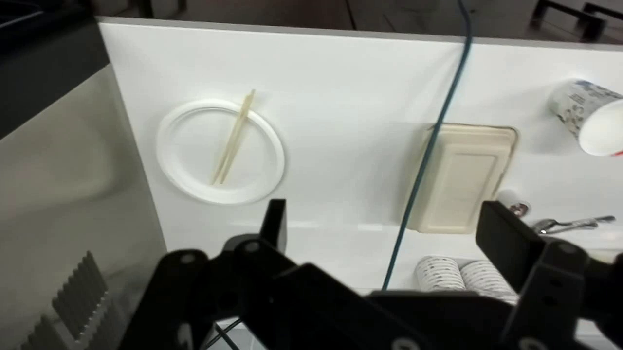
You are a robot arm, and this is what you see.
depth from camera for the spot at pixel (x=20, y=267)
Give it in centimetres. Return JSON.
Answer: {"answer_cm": 39.9}
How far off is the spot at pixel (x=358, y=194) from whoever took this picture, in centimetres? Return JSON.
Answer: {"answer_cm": 70.2}
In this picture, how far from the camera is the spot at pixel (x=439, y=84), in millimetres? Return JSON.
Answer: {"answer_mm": 566}
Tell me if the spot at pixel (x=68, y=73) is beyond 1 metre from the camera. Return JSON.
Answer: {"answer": false}
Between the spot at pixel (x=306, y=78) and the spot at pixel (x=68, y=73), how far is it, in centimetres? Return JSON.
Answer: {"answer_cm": 32.3}
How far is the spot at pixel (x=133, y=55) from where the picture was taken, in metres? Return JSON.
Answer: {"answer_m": 0.541}
